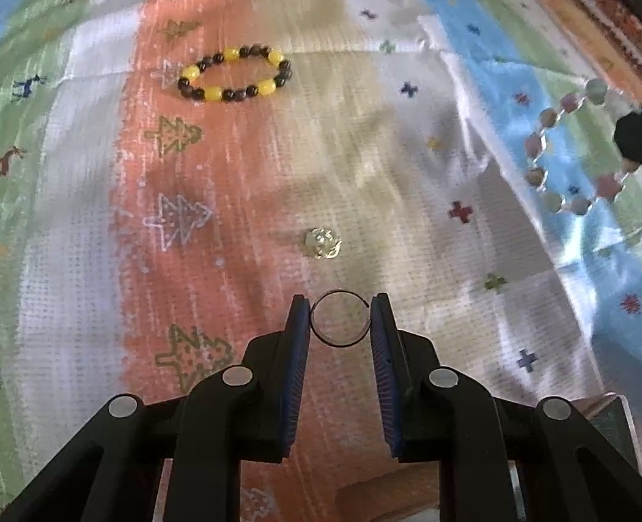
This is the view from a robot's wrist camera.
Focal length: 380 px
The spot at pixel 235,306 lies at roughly 20 cm from the camera.
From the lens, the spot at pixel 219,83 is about 26 cm away.
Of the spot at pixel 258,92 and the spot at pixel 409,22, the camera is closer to the spot at pixel 258,92.
